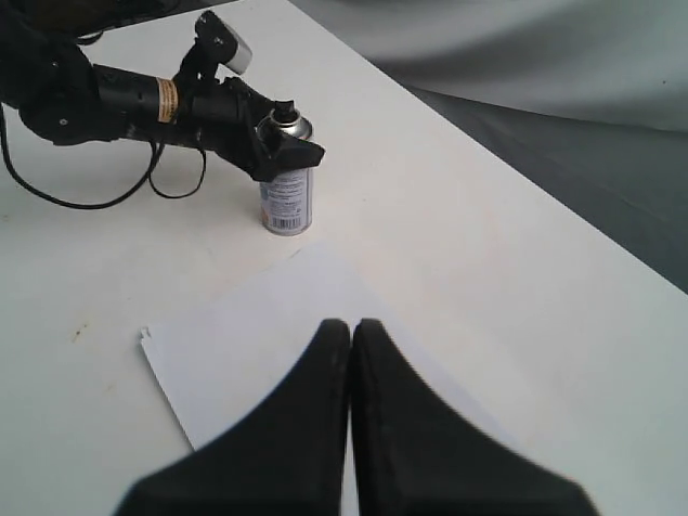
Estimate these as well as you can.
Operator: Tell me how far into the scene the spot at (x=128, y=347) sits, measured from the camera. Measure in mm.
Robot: ~513 mm
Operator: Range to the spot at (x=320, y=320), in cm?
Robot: ~54.3 cm
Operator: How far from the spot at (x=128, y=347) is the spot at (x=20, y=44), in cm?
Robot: ~27.3 cm
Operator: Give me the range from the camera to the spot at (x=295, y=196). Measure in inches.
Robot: ~22.4 in
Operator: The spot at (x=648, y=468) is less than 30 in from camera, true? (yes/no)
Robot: yes
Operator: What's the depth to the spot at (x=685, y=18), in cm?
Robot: ~70.1 cm
